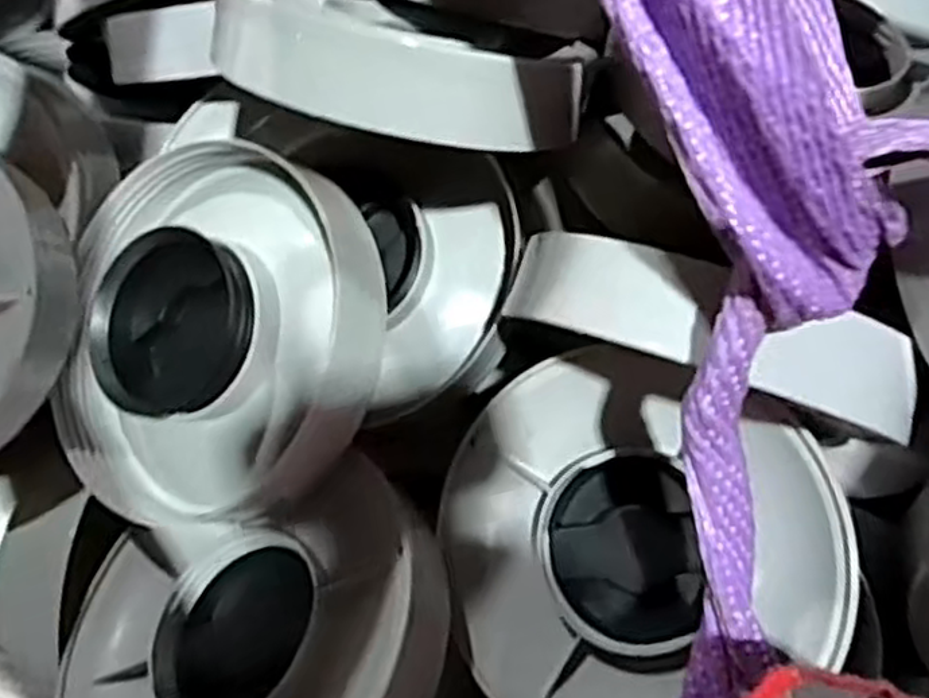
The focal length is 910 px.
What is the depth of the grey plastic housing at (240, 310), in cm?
37.5
